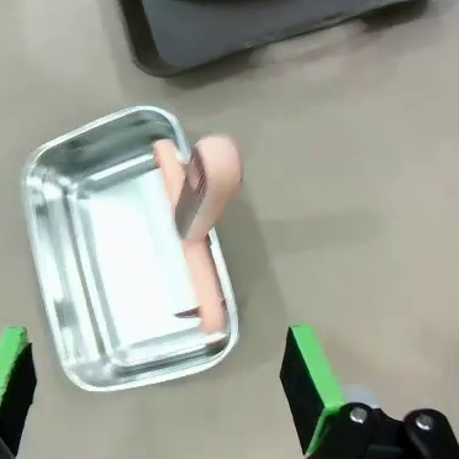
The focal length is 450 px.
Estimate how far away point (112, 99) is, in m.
0.38
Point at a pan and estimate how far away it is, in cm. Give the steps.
Location: (68, 279)
Endpoints: (90, 122), (161, 381)
Size in the image = √((161 − 90)² + (381 − 122)²) = 269 px
Physical size ≈ 18.7 cm
Distance = focal length × physical size / size in the image = 450 × 18.7 / 269 = 31.3 cm
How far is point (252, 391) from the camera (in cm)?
30.8
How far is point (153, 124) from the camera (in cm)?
32.3
